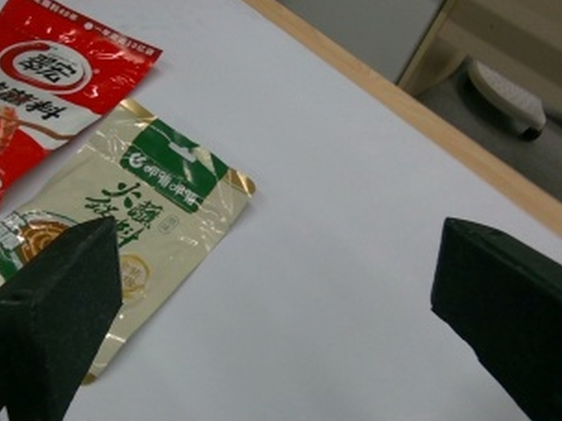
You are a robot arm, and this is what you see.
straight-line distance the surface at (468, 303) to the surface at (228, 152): 0.28 m.
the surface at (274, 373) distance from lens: 0.24 m.
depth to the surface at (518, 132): 1.74 m.
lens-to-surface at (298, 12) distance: 1.62 m.
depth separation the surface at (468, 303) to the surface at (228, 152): 0.25 m.
